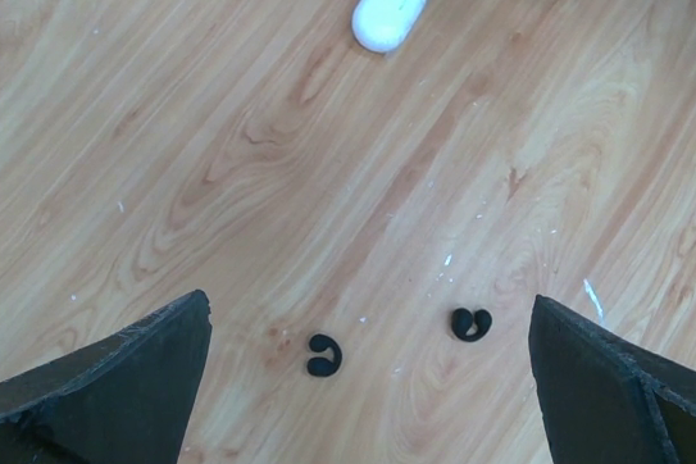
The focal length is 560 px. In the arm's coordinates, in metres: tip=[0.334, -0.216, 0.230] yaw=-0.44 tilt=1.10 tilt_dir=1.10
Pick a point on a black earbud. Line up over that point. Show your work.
Black earbud: pixel (323, 367)
Going straight down, the gripper lands at: (347, 335)
Gap right in the image ≈ -0.016 m
Gap up in the image ≈ -0.021 m
Image right, in the arm's axes = (cos(yaw), sin(yaw)) = (cos(-0.44), sin(-0.44)) = (0.905, -0.426)
Image up, in the arm's axes = (-sin(yaw), cos(yaw)) = (0.426, 0.905)
Move = gap right × image right + gap up × image up = -0.016 × (0.905, -0.426) + (-0.021) × (0.426, 0.905) = (-0.023, -0.012) m
Target = tip + move = (0.334, -0.216) + (-0.023, -0.012) = (0.311, -0.228) m
Distance to move = √((-0.023)² + (-0.012)²) = 0.026 m
Lined up before moving (within 0.02 m)? 0.026 ≥ 0.02, so no
